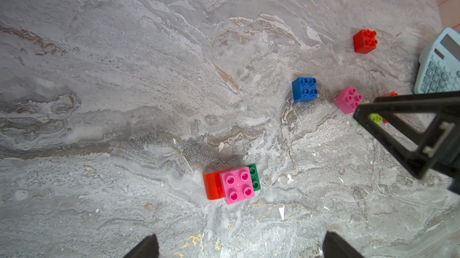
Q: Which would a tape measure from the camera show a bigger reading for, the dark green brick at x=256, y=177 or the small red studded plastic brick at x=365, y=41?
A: the small red studded plastic brick
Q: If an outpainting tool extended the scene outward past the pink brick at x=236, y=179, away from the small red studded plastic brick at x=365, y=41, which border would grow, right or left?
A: left
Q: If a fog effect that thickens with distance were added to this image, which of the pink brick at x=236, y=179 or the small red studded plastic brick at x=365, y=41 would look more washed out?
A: the small red studded plastic brick
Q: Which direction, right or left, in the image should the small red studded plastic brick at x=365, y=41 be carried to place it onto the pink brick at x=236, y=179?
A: left
